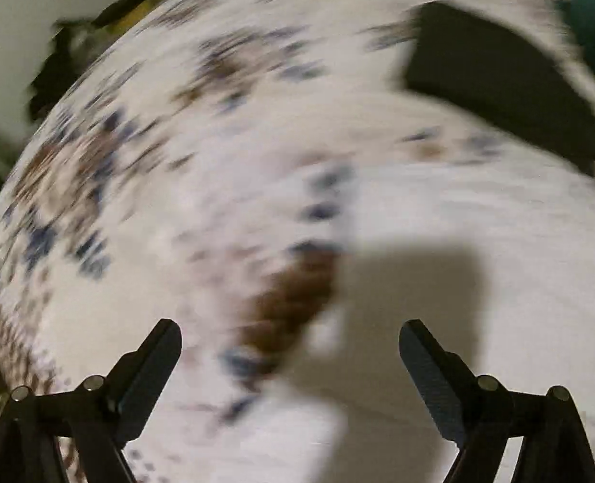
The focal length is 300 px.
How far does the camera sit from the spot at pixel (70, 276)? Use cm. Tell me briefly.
The camera is separated from the spot at pixel (70, 276) by 26.5 centimetres.
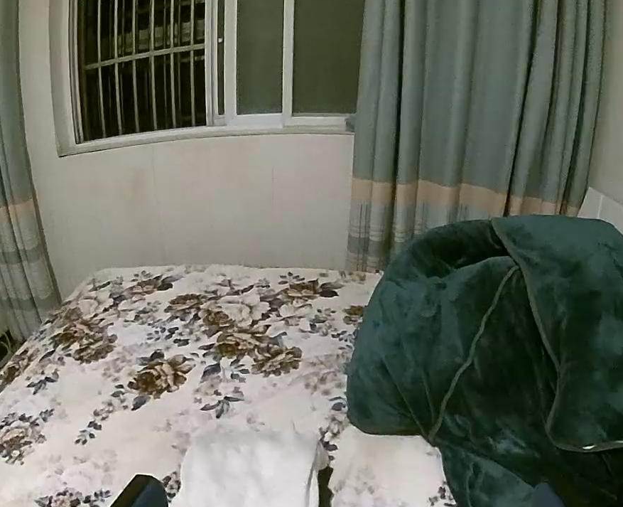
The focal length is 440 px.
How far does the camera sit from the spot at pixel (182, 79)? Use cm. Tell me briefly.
The camera is separated from the spot at pixel (182, 79) by 175.6 centimetres.
